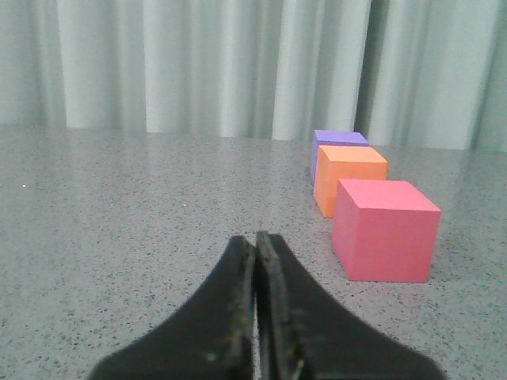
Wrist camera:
Viewing this photo on a small screen that starts at the top and scrolls down, which of the pinkish-red cube located at 386,222 or the orange cube located at 360,162 comes into view last?
Answer:
the pinkish-red cube
If you pan a magnifier upward starting at the photo's bottom edge, which of the orange cube located at 360,162 or the pinkish-red cube located at 386,222 does it pass over first?
Answer:
the pinkish-red cube
Suppose the picture is shown in a mirror. Does the orange cube located at 360,162 then appear on the left?
Answer:
yes
If the image were flipped top to bottom before planning, on which side, right or left, would the pinkish-red cube located at 386,222 appear?
Answer:
right
